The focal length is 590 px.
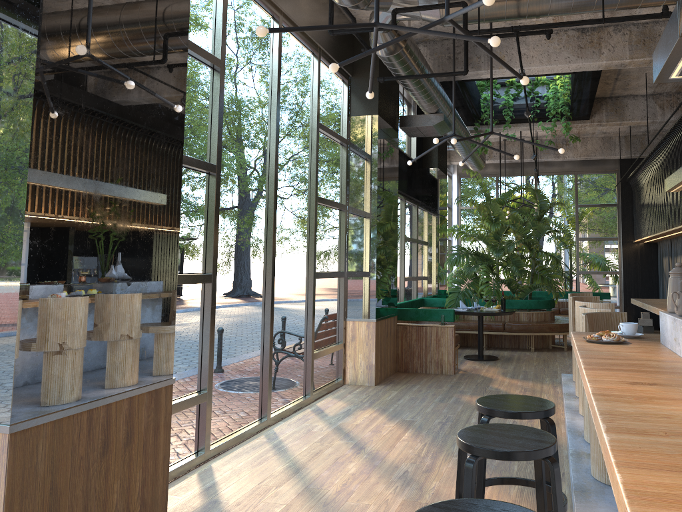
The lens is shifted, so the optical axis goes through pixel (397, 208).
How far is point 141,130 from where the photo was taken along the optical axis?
306cm

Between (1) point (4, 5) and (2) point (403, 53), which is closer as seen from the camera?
(1) point (4, 5)

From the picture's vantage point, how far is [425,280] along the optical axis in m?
11.0

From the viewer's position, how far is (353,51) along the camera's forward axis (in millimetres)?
7484

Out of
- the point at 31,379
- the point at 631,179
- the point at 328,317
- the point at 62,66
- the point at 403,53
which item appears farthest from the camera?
the point at 631,179

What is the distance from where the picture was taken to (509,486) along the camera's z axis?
12.5 feet

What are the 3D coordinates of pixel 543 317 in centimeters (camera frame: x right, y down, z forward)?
(260, 192, 1048)

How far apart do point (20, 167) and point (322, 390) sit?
4.61 m

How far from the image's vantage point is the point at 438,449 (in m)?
4.59

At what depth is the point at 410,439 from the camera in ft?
15.9

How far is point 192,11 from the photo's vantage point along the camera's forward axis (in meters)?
4.27

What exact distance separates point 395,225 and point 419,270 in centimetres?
316

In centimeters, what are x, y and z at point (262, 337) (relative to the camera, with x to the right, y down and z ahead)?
(-119, 113, 522)

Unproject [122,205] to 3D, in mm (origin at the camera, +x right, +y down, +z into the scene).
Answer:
(-1356, -15, 2920)

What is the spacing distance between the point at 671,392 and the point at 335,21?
19.8ft

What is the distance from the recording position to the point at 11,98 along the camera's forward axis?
2.45m

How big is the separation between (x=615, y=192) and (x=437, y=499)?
1209cm

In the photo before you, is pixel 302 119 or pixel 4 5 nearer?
pixel 4 5

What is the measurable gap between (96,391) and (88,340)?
0.25 m

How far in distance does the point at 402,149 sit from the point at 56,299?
7815 millimetres

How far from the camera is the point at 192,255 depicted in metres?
4.23

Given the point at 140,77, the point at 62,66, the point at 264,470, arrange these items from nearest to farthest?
1. the point at 62,66
2. the point at 140,77
3. the point at 264,470

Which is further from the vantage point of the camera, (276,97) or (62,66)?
(276,97)
